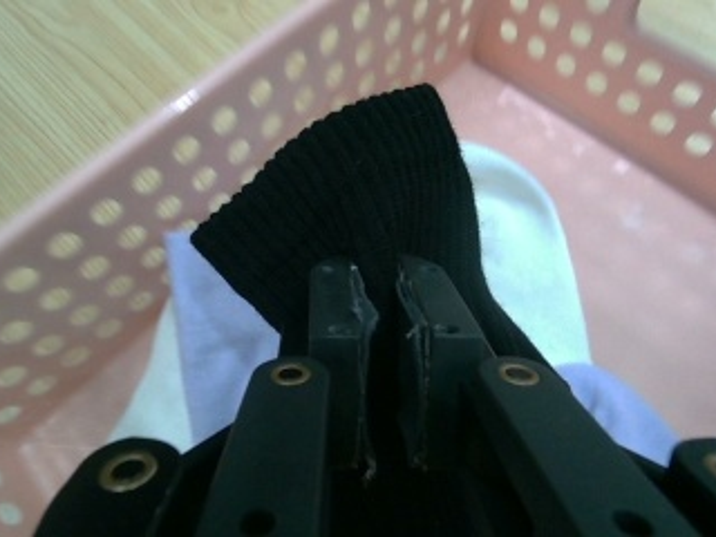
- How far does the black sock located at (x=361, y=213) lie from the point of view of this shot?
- Approximately 122 mm
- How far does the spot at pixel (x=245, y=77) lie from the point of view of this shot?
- Approximately 144 mm
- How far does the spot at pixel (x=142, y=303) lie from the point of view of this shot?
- Approximately 177 mm
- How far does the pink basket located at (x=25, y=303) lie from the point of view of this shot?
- Approximately 137 mm
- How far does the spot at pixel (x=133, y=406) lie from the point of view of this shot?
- Approximately 179 mm
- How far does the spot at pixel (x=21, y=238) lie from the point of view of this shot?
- Approximately 123 mm
